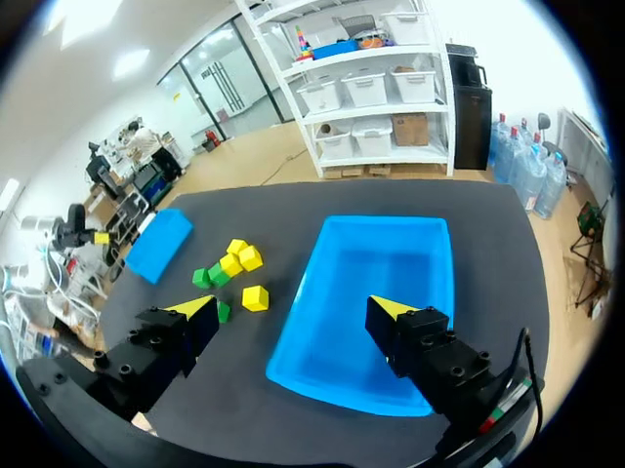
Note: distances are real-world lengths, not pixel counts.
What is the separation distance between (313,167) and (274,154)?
0.651 m

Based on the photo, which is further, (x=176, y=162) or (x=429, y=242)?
(x=176, y=162)

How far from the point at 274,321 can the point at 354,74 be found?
161.7 centimetres

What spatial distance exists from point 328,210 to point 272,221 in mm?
126

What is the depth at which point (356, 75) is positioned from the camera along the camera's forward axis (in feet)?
3.716

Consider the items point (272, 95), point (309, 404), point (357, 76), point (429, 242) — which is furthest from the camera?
point (272, 95)

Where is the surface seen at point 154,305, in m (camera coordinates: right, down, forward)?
(-0.386, 0.200, 0.413)

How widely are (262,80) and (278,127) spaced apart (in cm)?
84.1

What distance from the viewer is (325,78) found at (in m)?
1.362

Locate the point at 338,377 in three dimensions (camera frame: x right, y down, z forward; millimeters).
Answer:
(44, 185, 206)

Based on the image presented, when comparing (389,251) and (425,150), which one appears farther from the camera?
(425,150)

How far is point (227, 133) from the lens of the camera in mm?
3465

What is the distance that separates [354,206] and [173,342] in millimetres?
380

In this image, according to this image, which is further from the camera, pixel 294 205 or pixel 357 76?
pixel 357 76

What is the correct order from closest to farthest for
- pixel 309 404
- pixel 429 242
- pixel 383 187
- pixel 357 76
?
pixel 309 404
pixel 429 242
pixel 383 187
pixel 357 76

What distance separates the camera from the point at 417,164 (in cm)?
144.1

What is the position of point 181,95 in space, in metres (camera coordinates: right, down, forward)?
(-2.389, -2.656, 2.902)

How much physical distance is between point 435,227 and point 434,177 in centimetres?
140.2

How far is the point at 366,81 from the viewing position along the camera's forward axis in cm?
100.7

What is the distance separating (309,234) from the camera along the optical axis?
39.0 cm

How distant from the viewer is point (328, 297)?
281 mm

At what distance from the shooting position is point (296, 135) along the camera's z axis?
2470 mm

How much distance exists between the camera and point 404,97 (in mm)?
991
